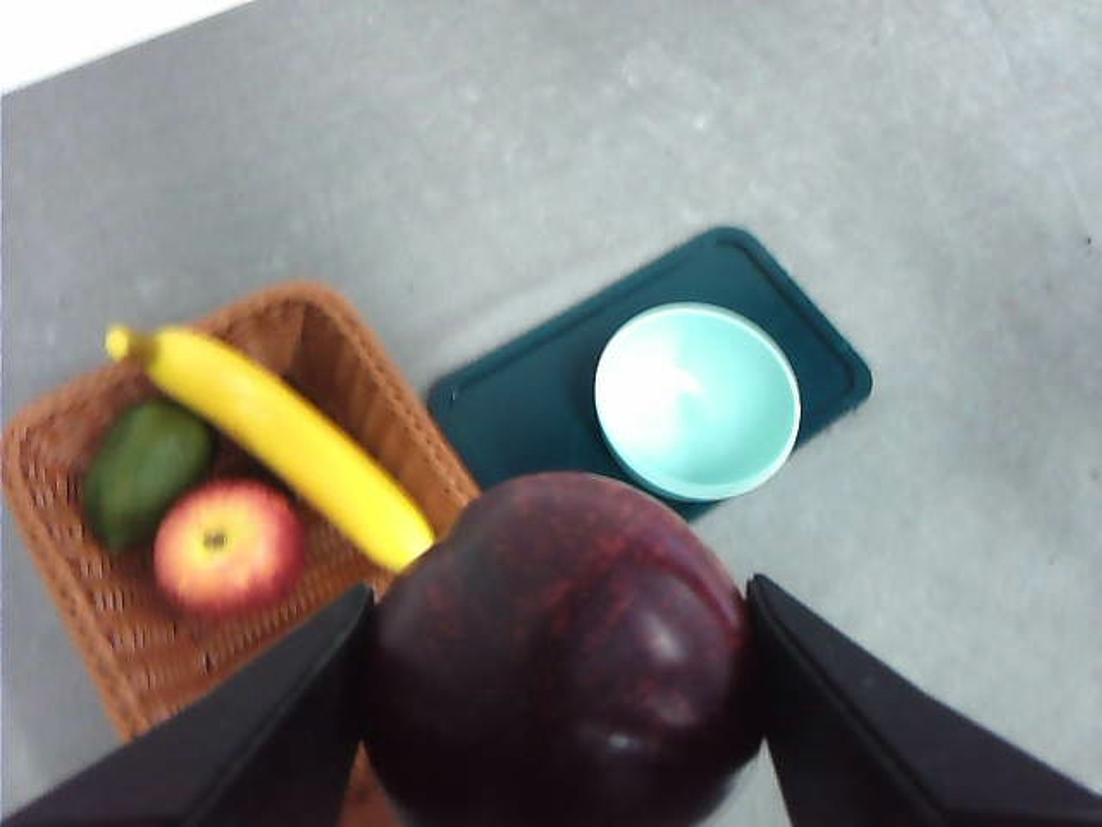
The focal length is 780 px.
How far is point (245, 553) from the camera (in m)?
0.375
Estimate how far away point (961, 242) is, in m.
0.591
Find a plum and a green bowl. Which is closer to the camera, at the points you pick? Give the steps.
Plum: pixel (563, 652), depth ≈ 9.3 cm
Green bowl: pixel (698, 402), depth ≈ 50.7 cm
Compare the depths: 9.3 < 50.7
Answer: plum
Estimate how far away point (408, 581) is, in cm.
11.1
